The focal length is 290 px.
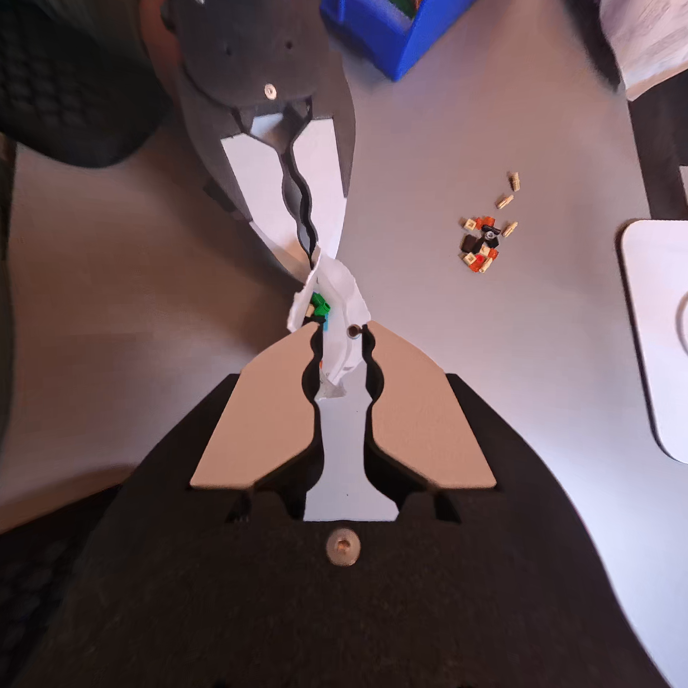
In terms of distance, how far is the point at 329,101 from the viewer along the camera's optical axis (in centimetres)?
16.0

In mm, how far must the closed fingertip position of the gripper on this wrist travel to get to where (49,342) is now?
217

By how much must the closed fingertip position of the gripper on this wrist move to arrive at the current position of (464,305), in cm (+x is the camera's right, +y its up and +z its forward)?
(10.4, 2.5, 10.5)

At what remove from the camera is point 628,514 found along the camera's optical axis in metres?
0.24

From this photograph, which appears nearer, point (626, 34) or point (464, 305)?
point (464, 305)

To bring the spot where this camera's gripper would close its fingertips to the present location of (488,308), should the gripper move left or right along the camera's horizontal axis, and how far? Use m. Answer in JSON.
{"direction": "right", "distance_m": 0.127}

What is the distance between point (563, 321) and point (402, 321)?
0.494 feet

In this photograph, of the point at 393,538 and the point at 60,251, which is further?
the point at 60,251

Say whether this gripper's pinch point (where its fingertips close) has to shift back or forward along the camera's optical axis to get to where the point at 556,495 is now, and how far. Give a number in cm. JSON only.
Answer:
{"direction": "back", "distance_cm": 8.3}

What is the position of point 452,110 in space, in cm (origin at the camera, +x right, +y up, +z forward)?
(10.4, 22.3, 27.5)

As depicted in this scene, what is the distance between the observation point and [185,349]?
216mm

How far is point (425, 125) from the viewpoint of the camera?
26.9cm

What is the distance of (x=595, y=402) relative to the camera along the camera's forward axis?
253 mm

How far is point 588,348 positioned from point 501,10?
357 millimetres

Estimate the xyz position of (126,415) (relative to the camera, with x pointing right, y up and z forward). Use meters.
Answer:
(-0.154, -0.051, 0.204)

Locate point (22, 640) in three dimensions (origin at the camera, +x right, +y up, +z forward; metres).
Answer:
(-0.182, -0.168, 0.163)

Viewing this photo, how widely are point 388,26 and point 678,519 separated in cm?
46.9

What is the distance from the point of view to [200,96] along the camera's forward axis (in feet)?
0.47

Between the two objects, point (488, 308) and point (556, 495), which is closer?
point (556, 495)

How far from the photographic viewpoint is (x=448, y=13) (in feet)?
0.83

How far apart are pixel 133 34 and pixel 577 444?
1.454ft

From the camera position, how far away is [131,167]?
0.751ft

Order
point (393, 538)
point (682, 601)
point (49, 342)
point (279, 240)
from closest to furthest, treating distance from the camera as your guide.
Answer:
1. point (393, 538)
2. point (279, 240)
3. point (49, 342)
4. point (682, 601)

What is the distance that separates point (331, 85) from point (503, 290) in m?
0.20

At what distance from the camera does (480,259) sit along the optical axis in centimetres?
25.5

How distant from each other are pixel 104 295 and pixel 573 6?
547 millimetres

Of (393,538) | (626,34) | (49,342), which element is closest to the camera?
(393,538)
